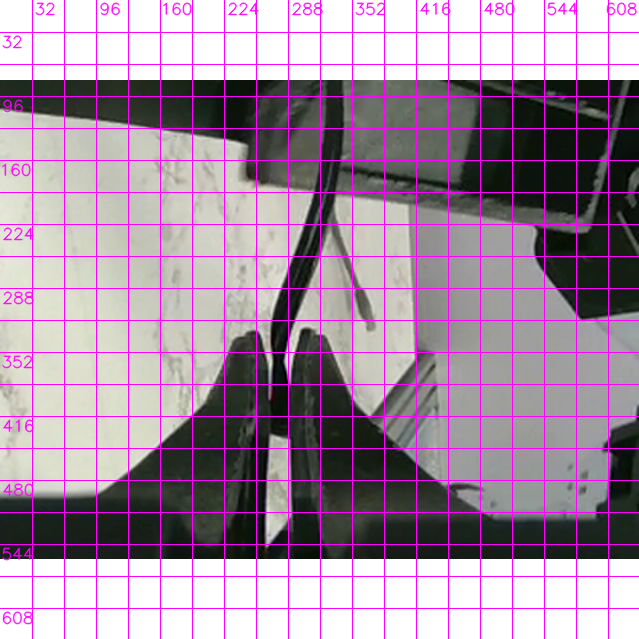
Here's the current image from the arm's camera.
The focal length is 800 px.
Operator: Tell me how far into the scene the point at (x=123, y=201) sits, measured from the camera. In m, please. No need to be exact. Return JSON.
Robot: {"answer_m": 0.45}
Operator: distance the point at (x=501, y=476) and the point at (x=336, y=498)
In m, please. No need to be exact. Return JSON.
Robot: {"answer_m": 1.01}
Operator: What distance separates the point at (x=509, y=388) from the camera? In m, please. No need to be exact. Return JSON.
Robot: {"answer_m": 1.00}
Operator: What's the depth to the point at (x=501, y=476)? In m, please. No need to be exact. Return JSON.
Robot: {"answer_m": 1.04}
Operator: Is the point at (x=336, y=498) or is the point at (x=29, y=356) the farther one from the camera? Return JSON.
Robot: {"answer": "point at (x=29, y=356)"}
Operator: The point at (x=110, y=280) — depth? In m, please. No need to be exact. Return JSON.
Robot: {"answer_m": 0.44}
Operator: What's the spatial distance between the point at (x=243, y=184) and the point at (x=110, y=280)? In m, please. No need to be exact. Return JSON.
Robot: {"answer_m": 0.15}
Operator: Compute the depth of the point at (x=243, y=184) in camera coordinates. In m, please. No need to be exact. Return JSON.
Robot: {"answer_m": 0.56}
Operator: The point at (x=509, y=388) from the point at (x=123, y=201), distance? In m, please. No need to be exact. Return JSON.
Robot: {"answer_m": 0.67}
